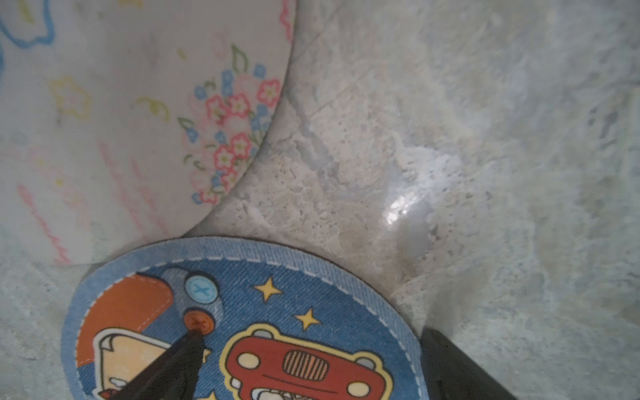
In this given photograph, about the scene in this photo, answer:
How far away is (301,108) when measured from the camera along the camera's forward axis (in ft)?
0.217

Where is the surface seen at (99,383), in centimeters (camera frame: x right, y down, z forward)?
(-10.4, 8.0, 10.8)

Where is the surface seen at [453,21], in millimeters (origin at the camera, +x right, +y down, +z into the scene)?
(37, -45, 59)

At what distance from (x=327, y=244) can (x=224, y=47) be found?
2.50 inches

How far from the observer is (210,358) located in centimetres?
9.4

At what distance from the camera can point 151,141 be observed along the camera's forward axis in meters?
0.071

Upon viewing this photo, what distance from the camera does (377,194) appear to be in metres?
0.073

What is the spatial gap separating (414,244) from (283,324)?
0.055 meters

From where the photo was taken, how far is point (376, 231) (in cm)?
7.7

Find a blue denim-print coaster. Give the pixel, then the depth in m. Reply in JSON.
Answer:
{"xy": [277, 312], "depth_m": 0.083}

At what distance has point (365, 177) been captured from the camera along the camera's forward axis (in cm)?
7.2

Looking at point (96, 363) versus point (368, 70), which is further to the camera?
point (96, 363)

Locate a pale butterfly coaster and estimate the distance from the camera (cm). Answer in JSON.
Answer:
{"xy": [121, 121], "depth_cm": 6.9}

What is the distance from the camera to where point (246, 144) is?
70 mm

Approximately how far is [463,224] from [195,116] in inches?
3.60

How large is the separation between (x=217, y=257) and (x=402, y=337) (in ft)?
0.247

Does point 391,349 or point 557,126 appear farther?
point 391,349

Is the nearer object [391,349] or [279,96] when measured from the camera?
[279,96]

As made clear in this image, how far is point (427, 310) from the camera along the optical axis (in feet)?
0.281
